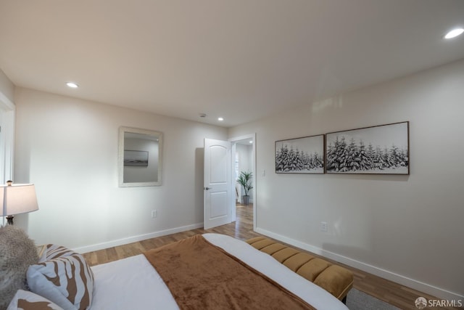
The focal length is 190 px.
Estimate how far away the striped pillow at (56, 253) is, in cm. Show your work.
Endpoints: (39, 261), (75, 252)
Actual size ≈ 24.8 cm
Apparent size = √((75 - 39)² + (261 - 252)²) = 37 px
Depth = focal length · actual size / apparent size = 190 · 24.8 / 37 = 127.4 cm
